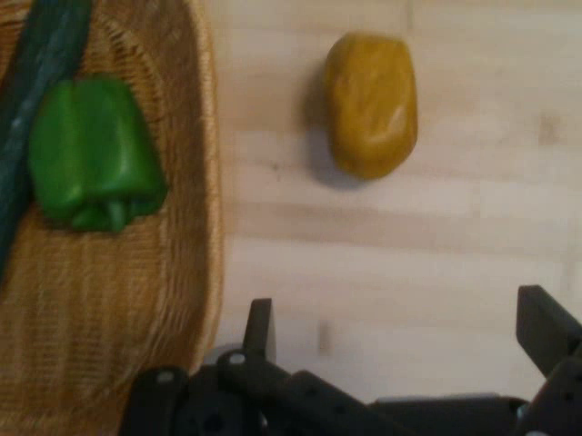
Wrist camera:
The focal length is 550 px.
Query: farther from camera: the spot at pixel <318, 183> or the green pepper at pixel <91, 154>? Reply in plain English.
Result: The spot at pixel <318, 183> is further away.
Query: How far into the scene is the spot at pixel <400, 68>, counting from the camera? Roughly is fine. Reply in plain English.
Result: 336mm from the camera.
Query: i need the depth for the wooden cutting board at pixel <409, 263>
Roughly is fine. Reply in plain English.
Result: About 359mm from the camera.
Query: Measure the dark cucumber at pixel <36, 82> to the wooden cutting board at pixel <409, 263>, straight line. Roughly is fine. Reply in plain English.
Result: Straight line: 257mm.
Query: I wonder if the spot at pixel <225, 280> is further away from the camera than the spot at pixel <206, 44>. Reply YES or NO.
Result: YES
Query: how far is the wicker basket at pixel <196, 182> from the green pepper at pixel <91, 154> in real life
Roughly is fine. Reply in plain English.
Result: That's roughly 58mm.
